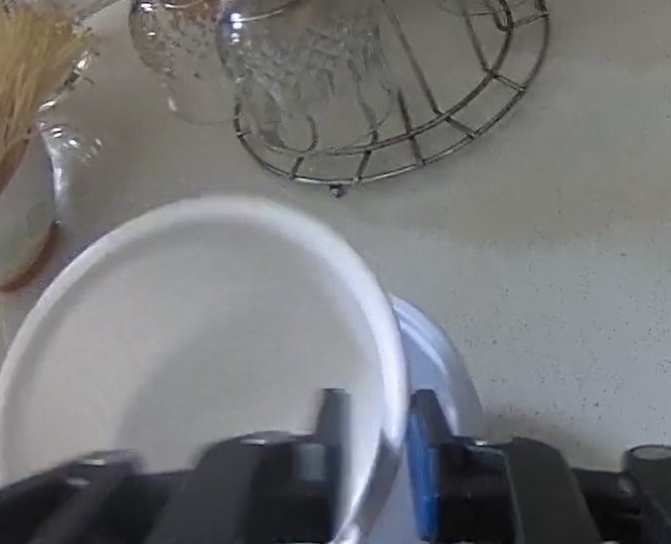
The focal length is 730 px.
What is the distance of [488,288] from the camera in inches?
10.66

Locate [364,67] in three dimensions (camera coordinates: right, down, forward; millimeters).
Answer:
(11, -80, 281)

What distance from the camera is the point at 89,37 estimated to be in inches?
14.31

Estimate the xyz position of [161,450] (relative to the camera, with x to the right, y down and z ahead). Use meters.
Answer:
(-0.048, 0.049, 0.195)

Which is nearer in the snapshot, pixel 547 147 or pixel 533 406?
pixel 533 406

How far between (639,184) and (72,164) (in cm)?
33.3

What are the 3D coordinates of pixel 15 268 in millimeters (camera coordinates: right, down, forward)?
(-169, 0, 362)

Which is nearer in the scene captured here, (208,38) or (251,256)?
(251,256)

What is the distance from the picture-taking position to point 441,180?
31.0 cm

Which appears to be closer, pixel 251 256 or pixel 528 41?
pixel 251 256

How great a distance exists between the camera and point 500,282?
0.27 meters

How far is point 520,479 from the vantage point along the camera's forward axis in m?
0.08

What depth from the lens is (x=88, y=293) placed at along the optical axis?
185 millimetres

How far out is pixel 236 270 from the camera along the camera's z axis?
0.18m

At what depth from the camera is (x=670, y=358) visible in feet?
0.74

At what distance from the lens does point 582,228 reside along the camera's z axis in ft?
0.88

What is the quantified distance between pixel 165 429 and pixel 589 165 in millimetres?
194

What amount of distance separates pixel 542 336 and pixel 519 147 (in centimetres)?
9.2

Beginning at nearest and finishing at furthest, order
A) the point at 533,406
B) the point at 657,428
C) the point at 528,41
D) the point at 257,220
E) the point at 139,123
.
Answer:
the point at 257,220
the point at 657,428
the point at 533,406
the point at 528,41
the point at 139,123

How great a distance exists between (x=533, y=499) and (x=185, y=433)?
135mm

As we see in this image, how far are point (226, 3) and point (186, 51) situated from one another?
0.130 ft

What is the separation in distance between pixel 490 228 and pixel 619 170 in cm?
5.8

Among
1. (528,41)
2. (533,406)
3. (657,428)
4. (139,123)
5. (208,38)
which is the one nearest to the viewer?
(657,428)
